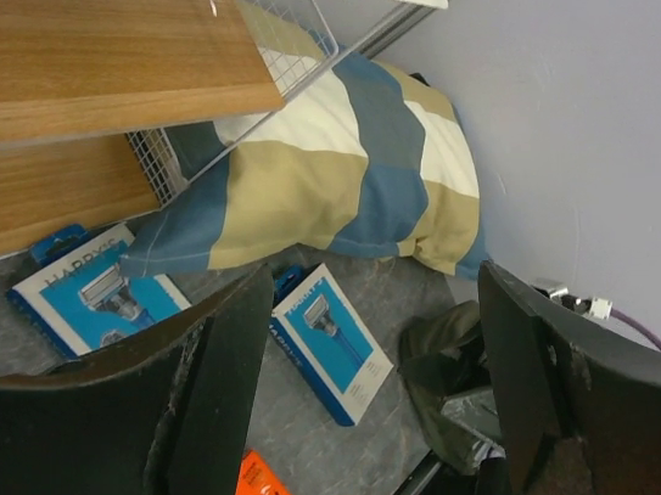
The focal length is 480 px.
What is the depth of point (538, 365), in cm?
9.2
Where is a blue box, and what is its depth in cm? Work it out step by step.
Position in the image: (317, 326)
Opposite edges: (293, 291), (369, 404)
Span in the image = sqrt((369 - 293)^2 + (404 - 291)^2) = 136 px
Physical span: about 18.7 cm
Distance = focal length * physical span / span in the image = 480 * 18.7 / 136 = 66.0 cm
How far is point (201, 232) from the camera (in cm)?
43.2
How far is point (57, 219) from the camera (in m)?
0.461
